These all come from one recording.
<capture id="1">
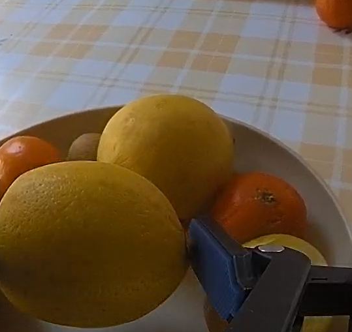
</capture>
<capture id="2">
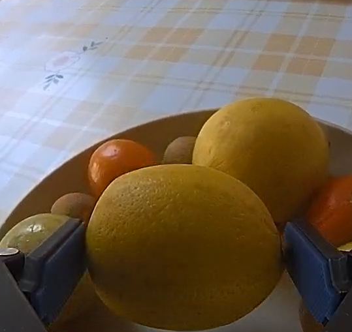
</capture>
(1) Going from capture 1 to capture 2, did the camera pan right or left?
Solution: left
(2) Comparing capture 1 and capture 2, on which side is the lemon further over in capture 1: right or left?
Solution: left
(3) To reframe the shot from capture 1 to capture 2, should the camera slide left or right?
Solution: left
